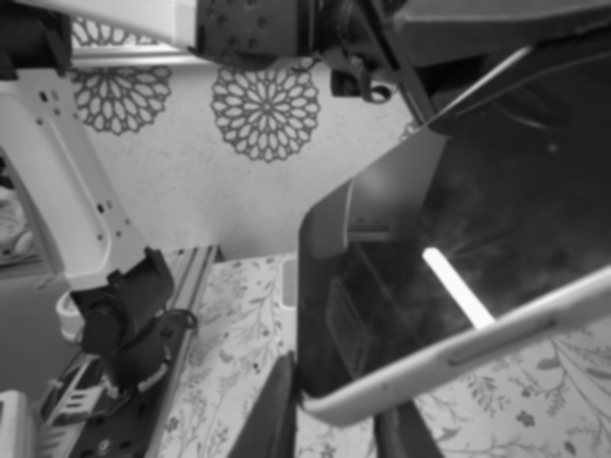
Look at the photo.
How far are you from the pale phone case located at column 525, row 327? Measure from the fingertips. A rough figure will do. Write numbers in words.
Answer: two inches
